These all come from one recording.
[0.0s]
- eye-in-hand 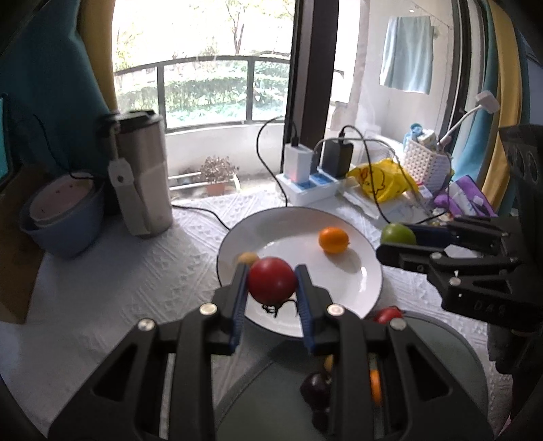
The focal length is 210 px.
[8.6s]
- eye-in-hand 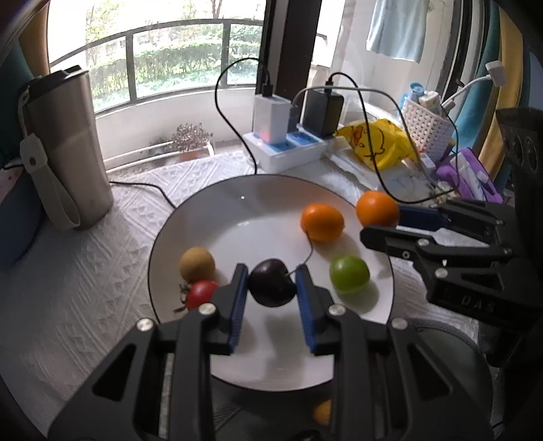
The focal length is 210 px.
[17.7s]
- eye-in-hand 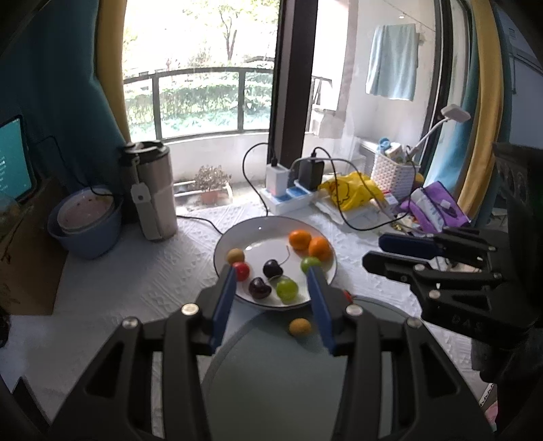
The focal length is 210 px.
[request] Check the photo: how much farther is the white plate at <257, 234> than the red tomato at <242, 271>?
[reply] 8.1 centimeters
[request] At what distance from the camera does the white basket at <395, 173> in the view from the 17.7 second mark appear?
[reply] 41.6 centimeters
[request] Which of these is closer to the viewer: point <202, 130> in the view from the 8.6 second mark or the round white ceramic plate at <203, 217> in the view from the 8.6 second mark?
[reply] the round white ceramic plate at <203, 217> in the view from the 8.6 second mark
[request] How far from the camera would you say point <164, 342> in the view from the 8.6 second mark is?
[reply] 6.2 centimeters
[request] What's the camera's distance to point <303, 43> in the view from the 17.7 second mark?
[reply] 33.0 centimeters
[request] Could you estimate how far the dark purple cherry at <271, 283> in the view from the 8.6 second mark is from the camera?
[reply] 10.8 centimeters
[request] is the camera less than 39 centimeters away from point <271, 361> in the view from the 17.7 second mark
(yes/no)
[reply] yes
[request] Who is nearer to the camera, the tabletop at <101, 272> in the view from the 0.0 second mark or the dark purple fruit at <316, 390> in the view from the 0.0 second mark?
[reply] the dark purple fruit
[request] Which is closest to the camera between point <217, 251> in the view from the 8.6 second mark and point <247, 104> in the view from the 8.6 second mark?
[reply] point <217, 251> in the view from the 8.6 second mark
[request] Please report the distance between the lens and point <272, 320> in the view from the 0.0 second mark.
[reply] 17.3 centimeters
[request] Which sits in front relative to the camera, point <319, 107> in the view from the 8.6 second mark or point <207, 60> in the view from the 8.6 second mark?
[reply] point <319, 107> in the view from the 8.6 second mark
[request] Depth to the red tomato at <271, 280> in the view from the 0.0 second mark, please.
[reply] 10.2 centimeters
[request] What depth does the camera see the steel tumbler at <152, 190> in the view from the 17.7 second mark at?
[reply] 26.8 centimeters
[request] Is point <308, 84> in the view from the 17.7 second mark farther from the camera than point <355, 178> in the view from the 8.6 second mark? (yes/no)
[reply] yes
